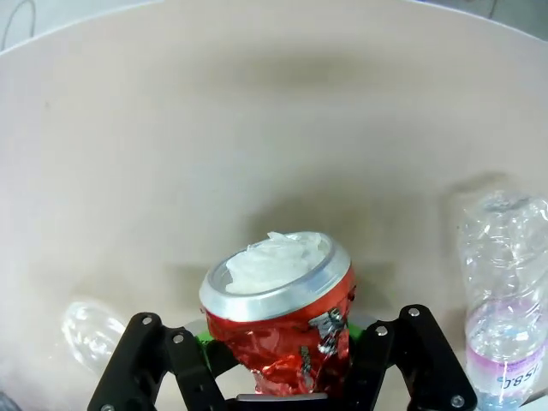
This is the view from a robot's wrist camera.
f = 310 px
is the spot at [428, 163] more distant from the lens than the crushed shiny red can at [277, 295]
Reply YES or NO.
YES
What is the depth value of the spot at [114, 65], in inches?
5.5 in
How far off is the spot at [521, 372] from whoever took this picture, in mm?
109 mm
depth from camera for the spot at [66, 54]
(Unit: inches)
5.4 in
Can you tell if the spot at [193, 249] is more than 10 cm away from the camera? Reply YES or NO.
YES
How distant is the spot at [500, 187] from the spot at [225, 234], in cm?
15.5 cm
